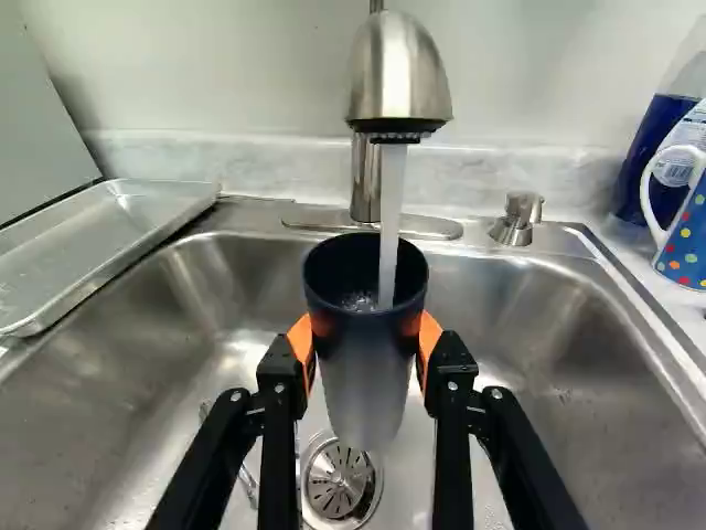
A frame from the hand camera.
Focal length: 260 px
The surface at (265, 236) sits 36.9cm from the camera.
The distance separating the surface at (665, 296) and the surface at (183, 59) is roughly 68.6cm.
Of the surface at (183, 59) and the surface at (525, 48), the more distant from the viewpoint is the surface at (183, 59).
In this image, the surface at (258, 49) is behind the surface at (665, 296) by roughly 9.0cm.
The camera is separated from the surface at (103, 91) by 42.2cm.
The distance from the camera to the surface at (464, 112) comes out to 36.9cm.
